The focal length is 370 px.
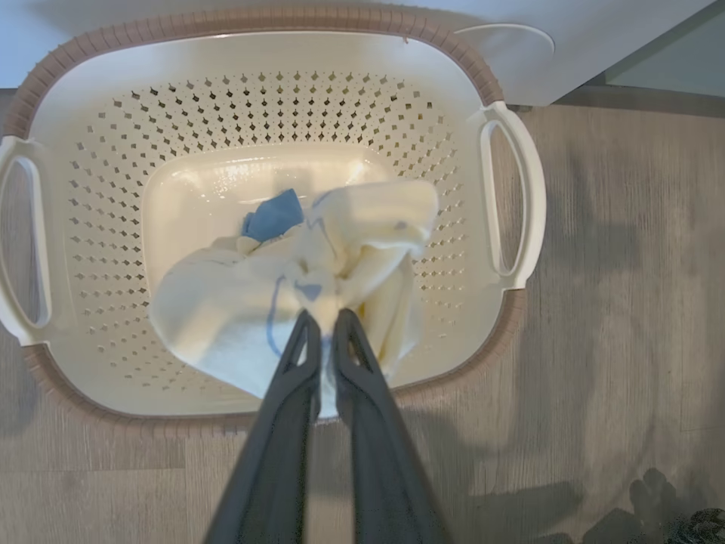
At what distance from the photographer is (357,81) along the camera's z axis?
259mm

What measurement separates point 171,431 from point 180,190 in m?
0.23

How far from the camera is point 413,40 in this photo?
0.733 feet

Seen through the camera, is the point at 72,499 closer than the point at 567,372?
Yes

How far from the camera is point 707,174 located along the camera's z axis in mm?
469

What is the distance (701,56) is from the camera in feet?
0.91

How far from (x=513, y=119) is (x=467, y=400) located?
285 millimetres

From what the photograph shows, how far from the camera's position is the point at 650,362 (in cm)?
44.0

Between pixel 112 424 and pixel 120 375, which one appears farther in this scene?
pixel 120 375

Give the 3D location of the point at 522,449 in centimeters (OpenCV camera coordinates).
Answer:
(16.8, 18.7, 40.4)

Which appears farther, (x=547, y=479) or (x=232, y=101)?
(x=547, y=479)

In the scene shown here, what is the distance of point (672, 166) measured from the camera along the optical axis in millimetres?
456

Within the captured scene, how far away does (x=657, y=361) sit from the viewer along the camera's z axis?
17.39 inches

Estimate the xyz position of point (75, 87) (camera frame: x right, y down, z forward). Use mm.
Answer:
(-173, -112, 200)

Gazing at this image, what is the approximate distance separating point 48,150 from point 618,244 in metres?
0.54

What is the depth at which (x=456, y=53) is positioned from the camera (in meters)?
0.22

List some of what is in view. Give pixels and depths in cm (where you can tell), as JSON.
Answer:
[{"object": "clothes", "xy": [242, 302]}, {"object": "basket", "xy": [76, 113], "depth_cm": 21.5}]

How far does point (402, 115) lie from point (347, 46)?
0.07 meters
